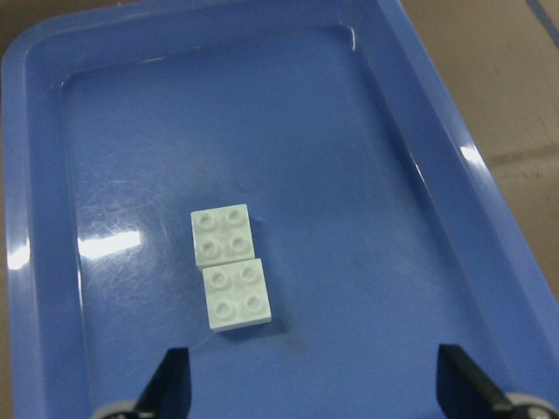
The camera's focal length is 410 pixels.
How far must I push the gripper forward so the fingertips line up with the tray near (307, 111)? Answer: 134 millimetres.
Check whether the end effector's approach axis comes within 20 millimetres of the block near (238, 301). Answer: No.
How far does the hand have to reach forward to get level with the block near (238, 301)? Answer: 53 millimetres.
